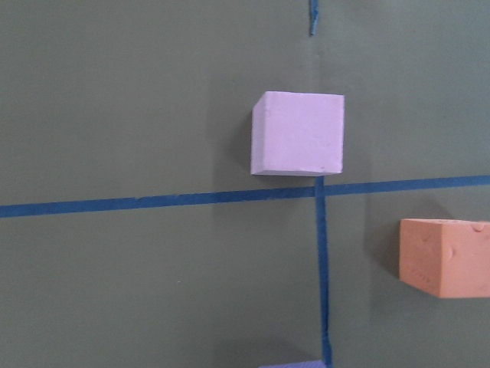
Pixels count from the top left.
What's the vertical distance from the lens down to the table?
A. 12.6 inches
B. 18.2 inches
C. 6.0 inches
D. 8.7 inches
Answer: A. 12.6 inches
